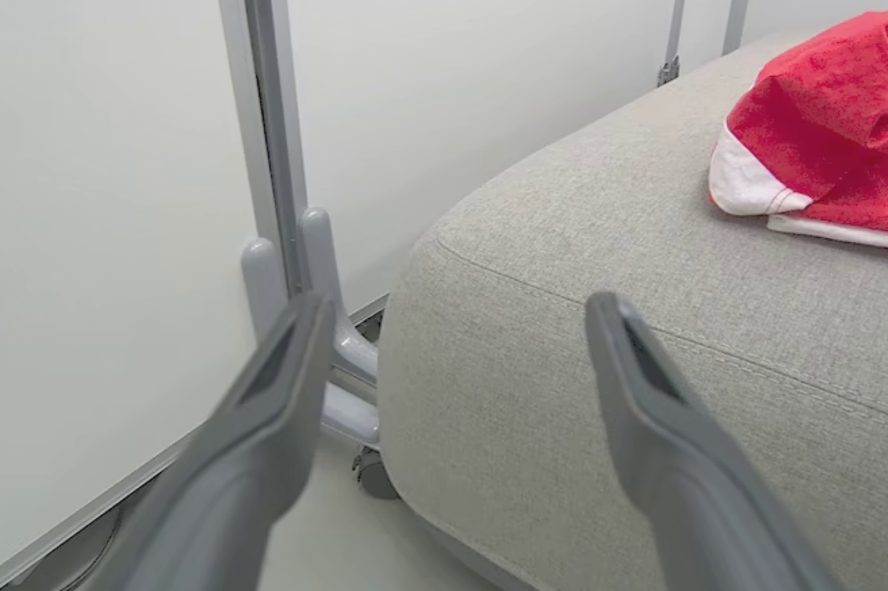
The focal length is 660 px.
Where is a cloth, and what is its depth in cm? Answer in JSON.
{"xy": [834, 158], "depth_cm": 37.2}
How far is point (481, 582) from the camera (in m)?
0.593
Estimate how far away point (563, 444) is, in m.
0.387
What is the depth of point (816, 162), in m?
0.380
